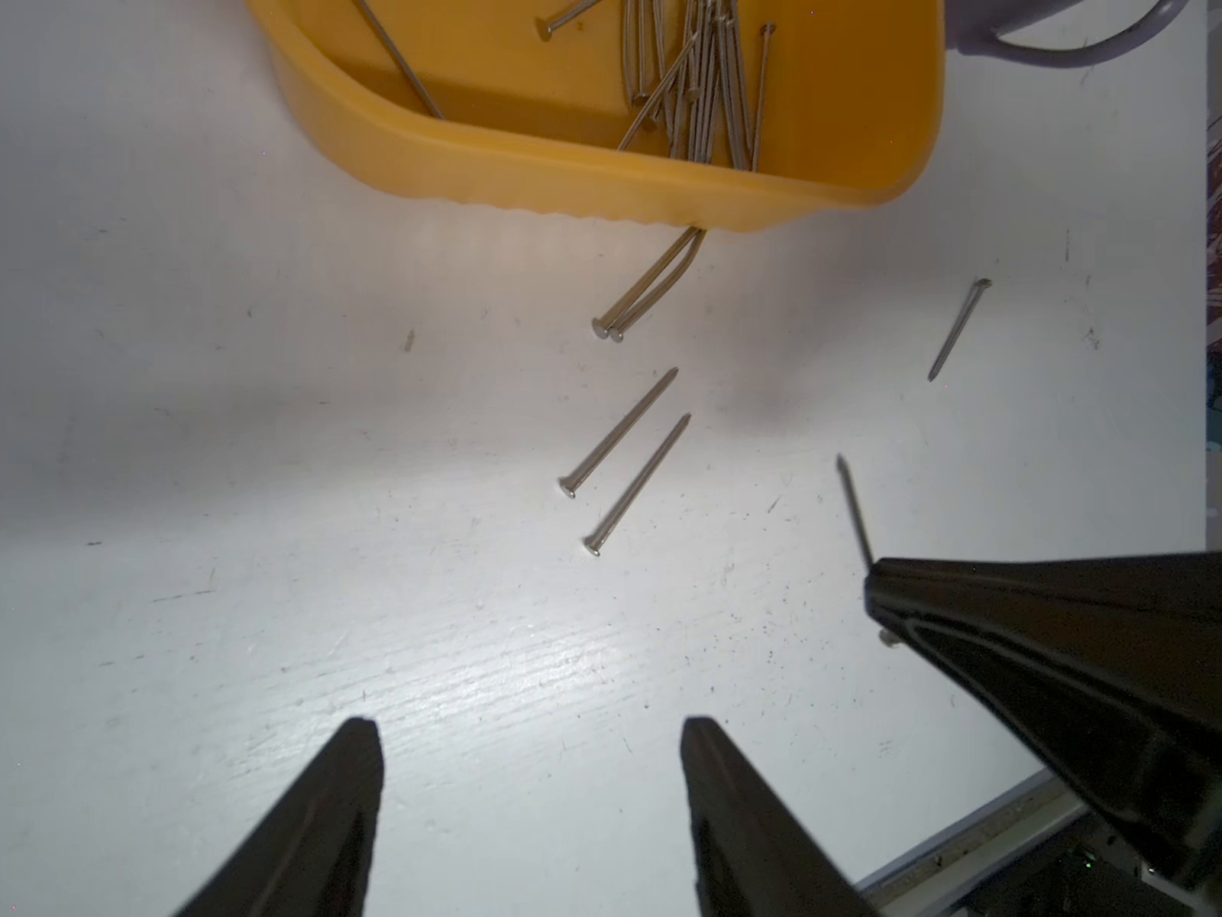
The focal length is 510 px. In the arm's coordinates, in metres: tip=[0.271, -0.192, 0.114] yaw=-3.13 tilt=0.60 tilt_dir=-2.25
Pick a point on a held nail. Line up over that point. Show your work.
Held nail: pixel (851, 509)
Spot straight below the gripper: (424, 590)
Error right in the image ≈ 0.229 m
Error up in the image ≈ 0.016 m
Image right, in the arm's axes = (cos(yaw), sin(yaw)) = (cos(-3.13), sin(-3.13)) = (-1.000, -0.012)
Image up, in the arm's axes = (-sin(yaw), cos(yaw)) = (0.012, -1.000)
Move = error right × image right + error up × image up = 0.229 × (-1.000, -0.012) + 0.016 × (0.012, -1.000) = (-0.229, -0.019) m
New position = tip + move = (0.271, -0.192) + (-0.229, -0.019) = (0.042, -0.211) m
Length of the move = √((-0.229)² + (-0.019)²) = 0.230 m
Lined up before moving (within 0.02 m)? 0.230 ≥ 0.02, so no
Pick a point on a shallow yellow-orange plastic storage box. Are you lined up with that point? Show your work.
Shallow yellow-orange plastic storage box: pixel (606, 174)
Spot straight below the gripper: (424, 590)
Error right in the image ≈ 0.038 m
Error up in the image ≈ 0.122 m
Image right, in the arm's axes = (cos(yaw), sin(yaw)) = (cos(-3.13), sin(-3.13)) = (-1.000, -0.012)
Image up, in the arm's axes = (-sin(yaw), cos(yaw)) = (0.012, -1.000)
Move = error right × image right + error up × image up = 0.038 × (-1.000, -0.012) + 0.122 × (0.012, -1.000) = (-0.037, -0.122) m
New position = tip + move = (0.271, -0.192) + (-0.037, -0.122) = (0.234, -0.314) m
Length of the move = √((-0.037)² + (-0.122)²) = 0.127 m
Lined up (within 0.02 m)? 0.127 ≥ 0.02, so no
